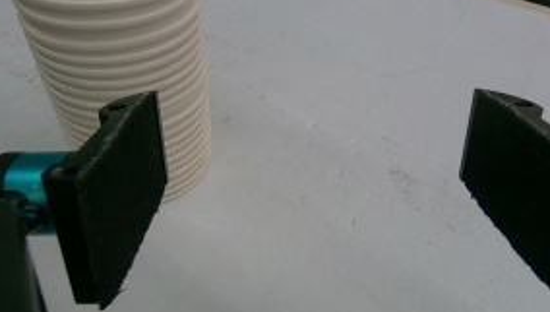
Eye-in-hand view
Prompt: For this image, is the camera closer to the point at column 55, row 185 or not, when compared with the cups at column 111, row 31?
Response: yes

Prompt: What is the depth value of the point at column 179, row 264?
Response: 0.193 m

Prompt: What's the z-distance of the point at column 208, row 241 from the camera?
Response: 0.202 m

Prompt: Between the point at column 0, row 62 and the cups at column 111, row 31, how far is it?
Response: 0.203 m

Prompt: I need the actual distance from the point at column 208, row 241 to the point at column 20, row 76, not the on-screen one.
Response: 0.190 m

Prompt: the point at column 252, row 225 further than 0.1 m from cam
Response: yes

